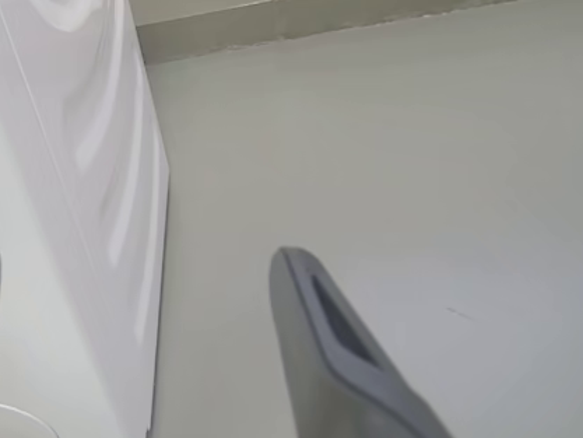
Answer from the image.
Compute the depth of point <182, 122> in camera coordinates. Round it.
36 in.
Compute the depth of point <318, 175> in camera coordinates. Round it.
31 in.
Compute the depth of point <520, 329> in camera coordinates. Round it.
24 in.
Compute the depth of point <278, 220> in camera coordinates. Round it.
29 in.
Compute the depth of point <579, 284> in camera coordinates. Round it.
25 in.
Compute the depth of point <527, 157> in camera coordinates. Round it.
30 in.
